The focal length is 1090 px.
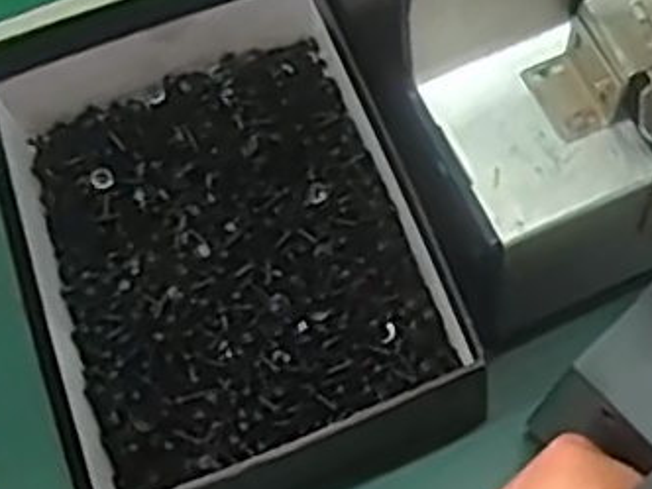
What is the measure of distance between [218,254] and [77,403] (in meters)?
0.062

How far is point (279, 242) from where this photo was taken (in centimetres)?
35.5

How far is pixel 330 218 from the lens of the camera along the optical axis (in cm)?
35.6

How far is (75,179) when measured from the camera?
37.4 centimetres

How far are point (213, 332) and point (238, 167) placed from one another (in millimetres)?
61

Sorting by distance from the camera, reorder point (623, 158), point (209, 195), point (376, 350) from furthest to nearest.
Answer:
point (209, 195) → point (376, 350) → point (623, 158)

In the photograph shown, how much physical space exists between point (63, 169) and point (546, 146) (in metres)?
0.173

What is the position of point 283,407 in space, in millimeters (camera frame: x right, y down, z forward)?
(-12, 48, 329)

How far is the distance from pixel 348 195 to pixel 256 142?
0.039 metres

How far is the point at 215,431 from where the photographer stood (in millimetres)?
327

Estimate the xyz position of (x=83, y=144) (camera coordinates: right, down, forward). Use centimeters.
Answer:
(-8.2, -3.5, 38.3)

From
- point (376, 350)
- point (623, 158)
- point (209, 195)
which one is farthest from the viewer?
point (209, 195)

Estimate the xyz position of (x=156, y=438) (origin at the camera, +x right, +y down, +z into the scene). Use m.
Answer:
(-0.048, 0.056, 0.327)

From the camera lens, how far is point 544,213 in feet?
0.909

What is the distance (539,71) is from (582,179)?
35 mm

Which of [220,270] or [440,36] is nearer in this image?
[440,36]

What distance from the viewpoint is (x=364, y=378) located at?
1.090 ft

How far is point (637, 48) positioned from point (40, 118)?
214 millimetres

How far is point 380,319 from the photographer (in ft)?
1.110

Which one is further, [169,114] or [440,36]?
[169,114]

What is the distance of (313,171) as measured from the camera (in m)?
0.366

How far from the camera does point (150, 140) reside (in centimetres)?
37.9
